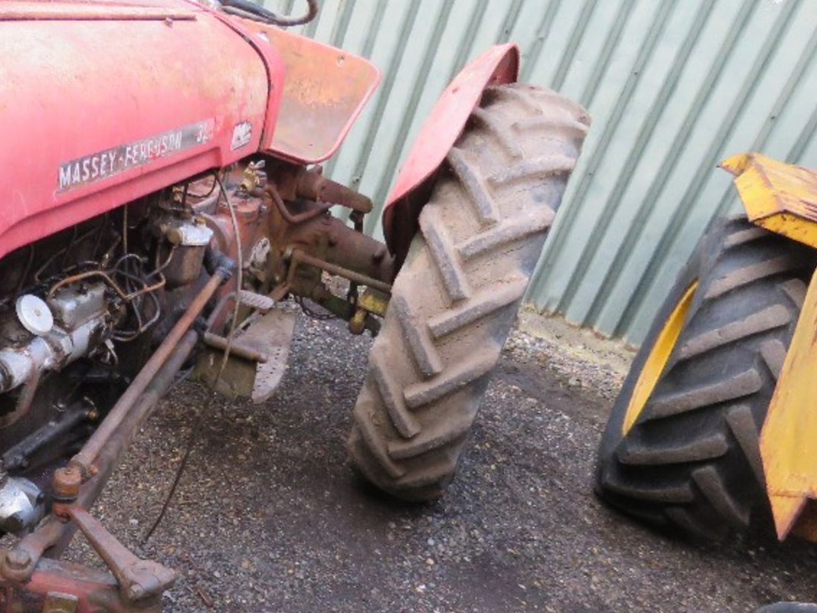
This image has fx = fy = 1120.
Operator: If I'm looking through this camera, how far away is the rear fender at <440, 140> (metres)?
Robot: approx. 2.60 m
Operator: Along the viewing direction, how far away is the tractor nameplate (metres)?
Robot: approx. 1.85 m
Operator: How much distance separates the camera from the tractor engine (metres)?
Robot: approx. 1.95 m
